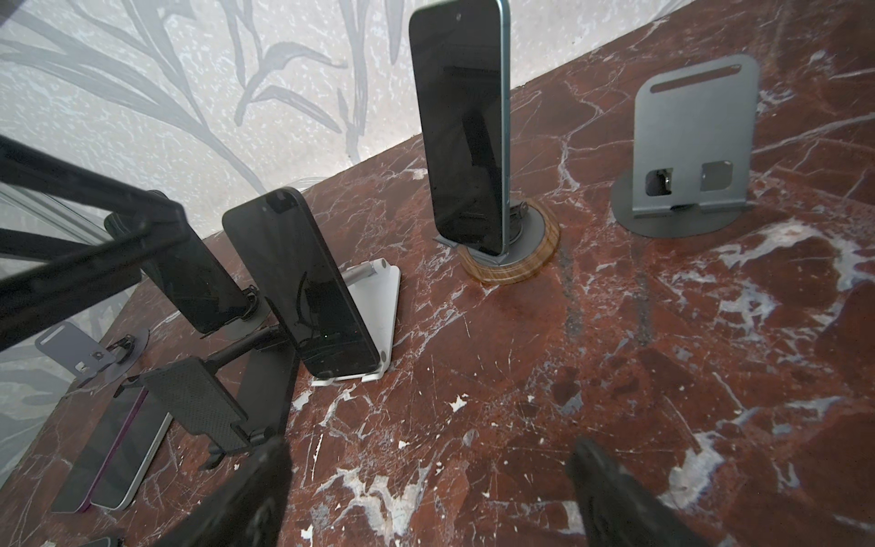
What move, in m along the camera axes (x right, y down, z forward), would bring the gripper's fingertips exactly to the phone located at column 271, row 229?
-0.105, -0.081, 0.119
